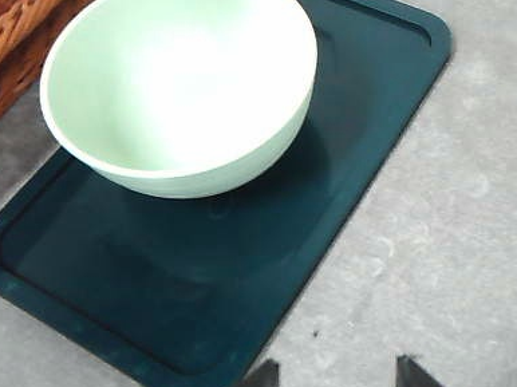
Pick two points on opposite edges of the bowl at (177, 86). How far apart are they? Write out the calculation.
True span ≈ 13.1 cm
Opposite edges: (40, 82), (312, 82)
Apparent span = 312 − 40 = 272 px
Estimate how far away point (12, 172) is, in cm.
34.6
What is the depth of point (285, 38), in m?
0.317
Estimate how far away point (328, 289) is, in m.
0.301
